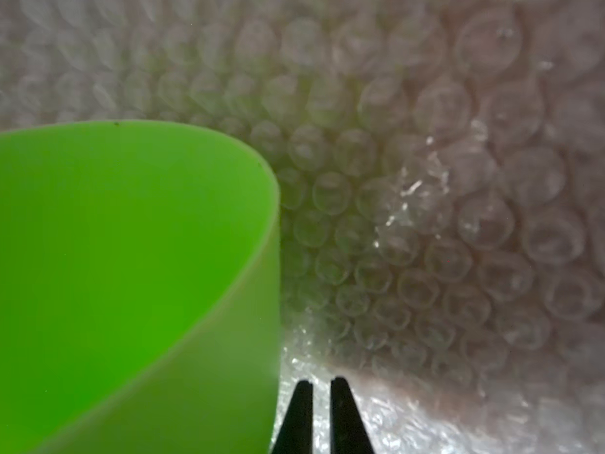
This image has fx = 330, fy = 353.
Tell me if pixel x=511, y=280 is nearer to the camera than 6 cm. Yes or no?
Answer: no
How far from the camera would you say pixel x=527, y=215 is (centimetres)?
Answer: 7.5 cm
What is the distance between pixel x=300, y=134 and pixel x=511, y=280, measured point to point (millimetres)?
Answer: 68 mm
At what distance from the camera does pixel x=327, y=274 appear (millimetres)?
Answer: 113 mm
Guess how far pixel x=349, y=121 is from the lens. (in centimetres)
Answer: 8.2 cm
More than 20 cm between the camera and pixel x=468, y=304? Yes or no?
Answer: no
